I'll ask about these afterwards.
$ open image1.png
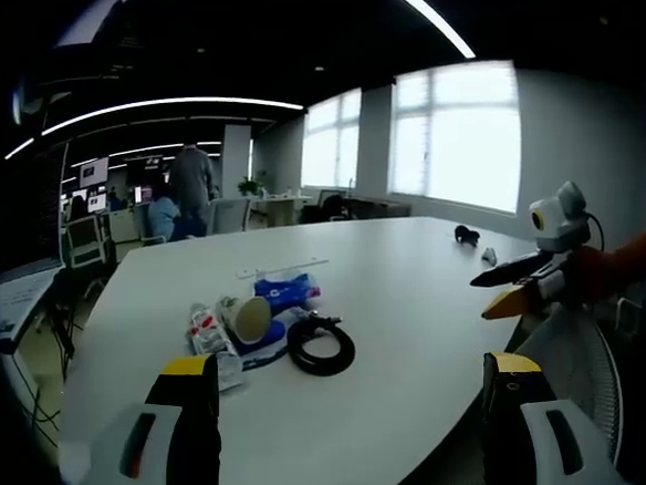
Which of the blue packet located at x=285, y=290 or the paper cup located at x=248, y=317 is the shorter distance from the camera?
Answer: the paper cup
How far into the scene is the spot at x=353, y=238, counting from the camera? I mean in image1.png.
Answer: 107.4 centimeters
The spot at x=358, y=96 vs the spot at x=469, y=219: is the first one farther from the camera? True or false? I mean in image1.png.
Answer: true
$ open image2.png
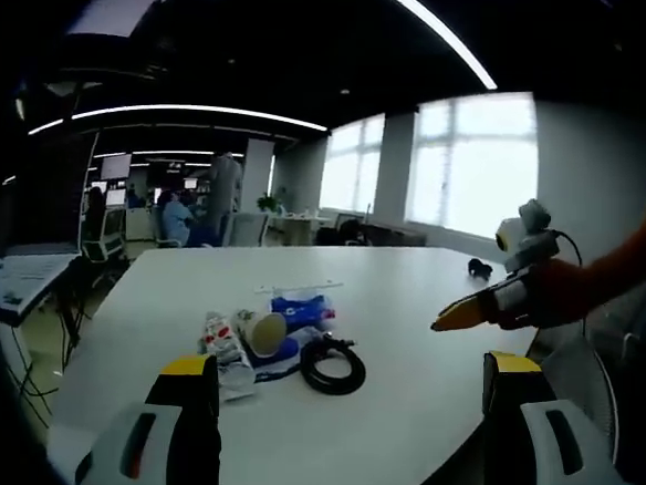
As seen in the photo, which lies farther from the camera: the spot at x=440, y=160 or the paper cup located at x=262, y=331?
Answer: the spot at x=440, y=160
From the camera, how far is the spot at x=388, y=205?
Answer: 334.2 centimeters
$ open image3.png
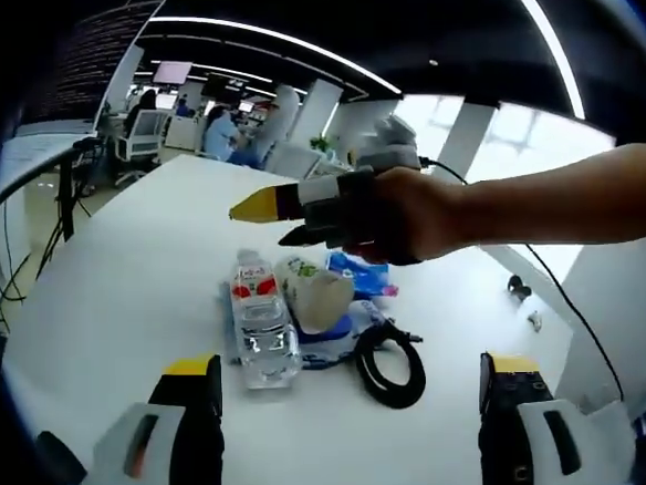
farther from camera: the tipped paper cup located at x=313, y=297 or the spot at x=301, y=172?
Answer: the spot at x=301, y=172
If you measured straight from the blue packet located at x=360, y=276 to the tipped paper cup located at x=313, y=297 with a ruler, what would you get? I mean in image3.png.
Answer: 16.5 centimeters
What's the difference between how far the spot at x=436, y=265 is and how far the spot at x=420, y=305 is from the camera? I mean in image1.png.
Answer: 25.5 centimeters
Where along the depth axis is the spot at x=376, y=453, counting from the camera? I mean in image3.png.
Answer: 14.2 centimeters
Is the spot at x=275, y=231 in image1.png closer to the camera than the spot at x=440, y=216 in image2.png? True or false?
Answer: true
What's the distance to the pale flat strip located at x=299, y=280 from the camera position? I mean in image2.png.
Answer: 75.3 centimeters
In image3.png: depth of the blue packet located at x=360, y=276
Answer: 37.5 centimeters
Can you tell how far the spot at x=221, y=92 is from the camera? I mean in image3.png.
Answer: 249.0 centimeters
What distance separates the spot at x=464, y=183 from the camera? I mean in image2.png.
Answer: 235.1 centimeters
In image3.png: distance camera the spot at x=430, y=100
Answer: 336.7 centimeters
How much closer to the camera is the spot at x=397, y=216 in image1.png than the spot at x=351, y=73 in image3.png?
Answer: 156.6 centimeters
